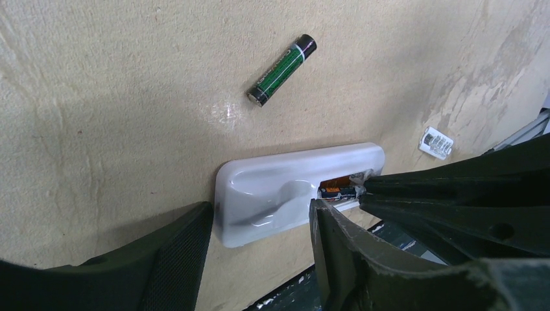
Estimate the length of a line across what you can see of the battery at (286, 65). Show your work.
Actual span ≈ 4.3 cm
Edge pixels: (252, 100), (312, 39)
Span in the image = √((312 − 252)² + (100 − 39)²) = 86 px
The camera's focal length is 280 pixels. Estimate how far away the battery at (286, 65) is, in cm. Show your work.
Depth = focal length × actual span / span in the image = 280 × 4.3 / 86 = 14.0 cm
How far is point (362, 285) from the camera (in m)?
0.070
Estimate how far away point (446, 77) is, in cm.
25.6
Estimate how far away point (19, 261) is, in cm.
10.7
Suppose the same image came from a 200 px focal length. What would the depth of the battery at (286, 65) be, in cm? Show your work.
Depth = focal length × actual span / span in the image = 200 × 4.3 / 86 = 10.0 cm
